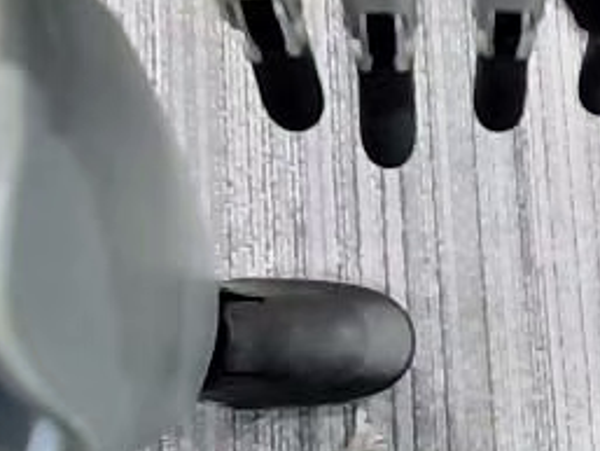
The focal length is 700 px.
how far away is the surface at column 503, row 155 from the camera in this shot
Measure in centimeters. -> The surface at column 503, row 155 sits about 42.4 centimeters away.
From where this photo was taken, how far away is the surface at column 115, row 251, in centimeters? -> 10.6 centimeters or so.
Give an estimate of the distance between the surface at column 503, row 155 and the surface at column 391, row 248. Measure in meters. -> Estimated: 0.094 meters.
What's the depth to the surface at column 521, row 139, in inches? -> Roughly 16.8 inches.
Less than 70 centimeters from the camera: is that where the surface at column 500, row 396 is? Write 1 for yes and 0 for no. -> 1
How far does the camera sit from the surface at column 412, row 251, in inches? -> Looks like 16.0 inches.
